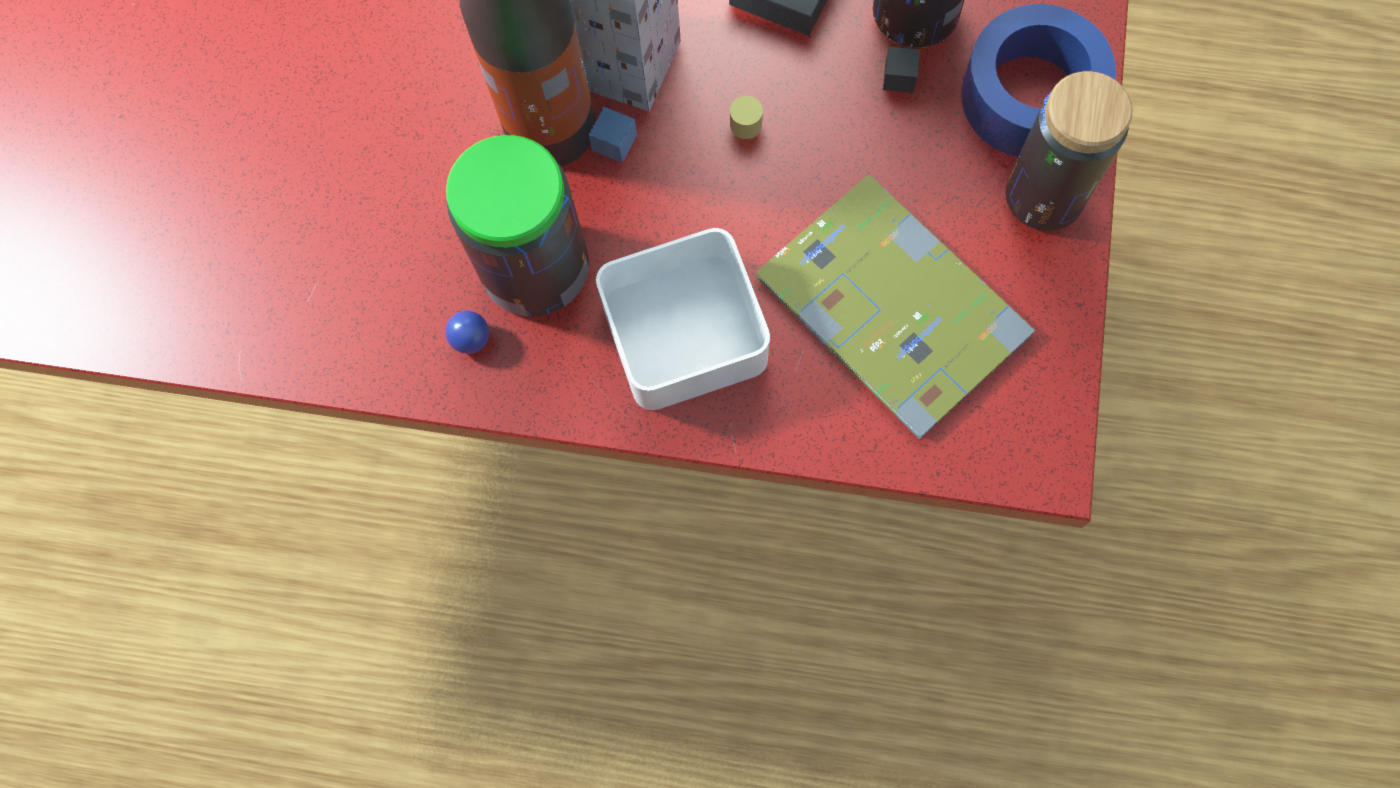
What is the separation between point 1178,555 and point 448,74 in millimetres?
1163

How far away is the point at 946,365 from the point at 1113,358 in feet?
2.93

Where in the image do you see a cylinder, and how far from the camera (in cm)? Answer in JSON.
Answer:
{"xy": [746, 117], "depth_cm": 104.9}

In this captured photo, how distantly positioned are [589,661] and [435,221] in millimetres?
815

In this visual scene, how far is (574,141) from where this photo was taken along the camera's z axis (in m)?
1.04

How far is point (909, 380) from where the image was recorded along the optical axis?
3.266 feet

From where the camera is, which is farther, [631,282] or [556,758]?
[556,758]

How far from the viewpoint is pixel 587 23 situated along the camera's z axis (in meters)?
0.98

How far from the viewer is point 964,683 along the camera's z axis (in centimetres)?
167.9

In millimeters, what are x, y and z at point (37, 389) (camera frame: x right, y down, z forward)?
(-941, -6, 1831)

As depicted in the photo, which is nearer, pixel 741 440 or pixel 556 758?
pixel 741 440

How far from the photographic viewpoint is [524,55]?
903mm

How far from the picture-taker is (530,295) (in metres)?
0.98

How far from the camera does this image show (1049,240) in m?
1.04

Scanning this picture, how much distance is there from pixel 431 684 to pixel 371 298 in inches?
31.83

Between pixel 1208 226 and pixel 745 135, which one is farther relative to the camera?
pixel 1208 226

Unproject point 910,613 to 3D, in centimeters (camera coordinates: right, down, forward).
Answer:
(27.9, 29.1, 170.7)

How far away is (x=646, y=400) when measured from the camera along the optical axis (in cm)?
98.0

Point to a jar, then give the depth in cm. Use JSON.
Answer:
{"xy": [1068, 150], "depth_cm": 91.6}
